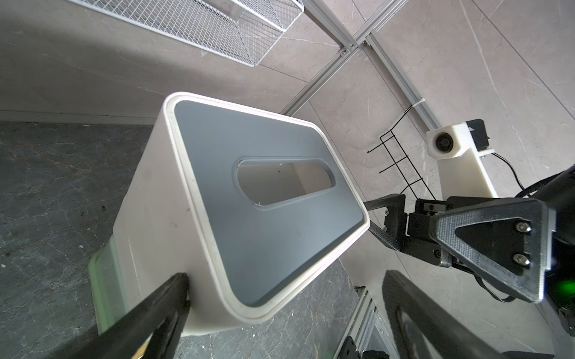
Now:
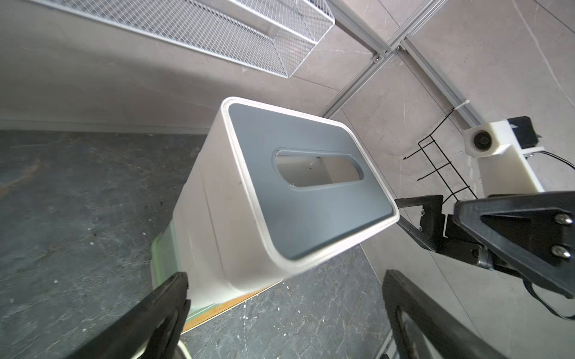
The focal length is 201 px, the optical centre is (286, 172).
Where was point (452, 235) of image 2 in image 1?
[415, 234]
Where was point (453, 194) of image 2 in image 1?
[409, 185]
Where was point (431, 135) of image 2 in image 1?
[392, 131]
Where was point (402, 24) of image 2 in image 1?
[367, 19]
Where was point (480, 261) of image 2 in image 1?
[442, 262]
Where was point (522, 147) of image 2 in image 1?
[478, 150]
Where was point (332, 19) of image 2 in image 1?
[302, 6]
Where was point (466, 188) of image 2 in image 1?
[420, 179]
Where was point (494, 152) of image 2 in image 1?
[455, 154]
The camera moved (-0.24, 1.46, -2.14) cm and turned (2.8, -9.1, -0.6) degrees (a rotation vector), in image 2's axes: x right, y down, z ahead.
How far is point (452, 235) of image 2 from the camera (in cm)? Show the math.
Match in image 1: (415, 234)
Lens distortion: small
Corrected for the turn = (415, 234) rotated by (-2.8, 9.1, 0.6) degrees = (468, 256)
Parallax in y = 256 - 235 = 21 px
Pixels from centre = 256 - 172 = 84 px
Depth = (focal length * move down - pixels from centre * move ahead) / parallax = (201 * 1.46 - 84 * (-2.14)) / 21 = (293.46 - (-179.76)) / 21 = 473.22 / 21 = 22.5 cm
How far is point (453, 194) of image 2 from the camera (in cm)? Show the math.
Match in image 1: (409, 185)
Lens distortion: small
Corrected for the turn = (409, 185) rotated by (-2.8, 9.1, 0.6) degrees = (459, 199)
Parallax in x = 459 - 453 = 6 px, too small to triangulate
Estimated depth ≈ 59.0 cm
